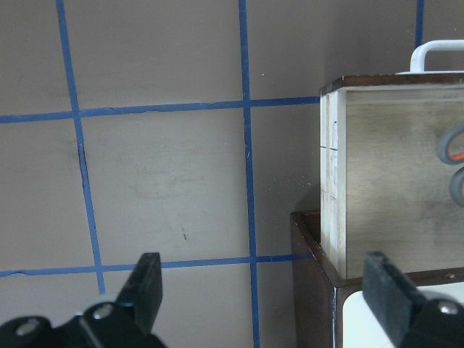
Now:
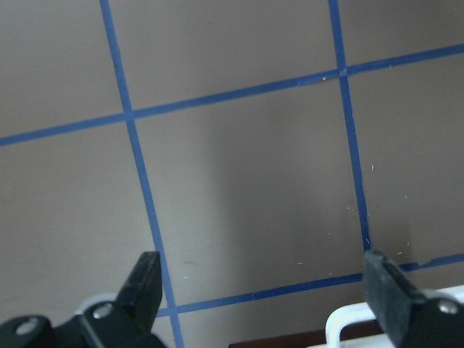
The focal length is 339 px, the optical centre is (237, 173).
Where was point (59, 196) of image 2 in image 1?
out of view
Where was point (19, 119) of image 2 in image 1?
out of view
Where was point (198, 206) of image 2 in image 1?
[283, 11]
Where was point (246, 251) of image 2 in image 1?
[317, 58]
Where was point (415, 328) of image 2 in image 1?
on the gripper
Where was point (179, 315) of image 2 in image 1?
[250, 109]
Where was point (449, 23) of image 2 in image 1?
out of view
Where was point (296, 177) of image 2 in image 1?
out of view
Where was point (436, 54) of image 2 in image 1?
out of view
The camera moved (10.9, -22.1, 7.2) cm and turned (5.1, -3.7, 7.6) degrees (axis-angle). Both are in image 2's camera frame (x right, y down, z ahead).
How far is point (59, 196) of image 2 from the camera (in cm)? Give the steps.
In image 1: out of view, so can't triangulate
Depth: about 39.2 cm
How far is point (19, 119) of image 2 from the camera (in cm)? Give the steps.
In image 1: out of view, so can't triangulate
Depth: about 38.3 cm
